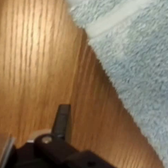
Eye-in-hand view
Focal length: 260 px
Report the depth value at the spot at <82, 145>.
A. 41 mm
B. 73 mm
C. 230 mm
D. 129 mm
C.
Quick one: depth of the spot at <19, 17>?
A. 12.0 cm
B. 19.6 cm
B.
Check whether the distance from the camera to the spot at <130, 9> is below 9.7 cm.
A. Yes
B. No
B.
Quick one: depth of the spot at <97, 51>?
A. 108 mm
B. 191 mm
B.
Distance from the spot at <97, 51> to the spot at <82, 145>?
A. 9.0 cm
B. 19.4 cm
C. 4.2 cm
A.
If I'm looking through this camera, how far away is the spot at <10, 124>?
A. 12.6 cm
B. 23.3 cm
B.
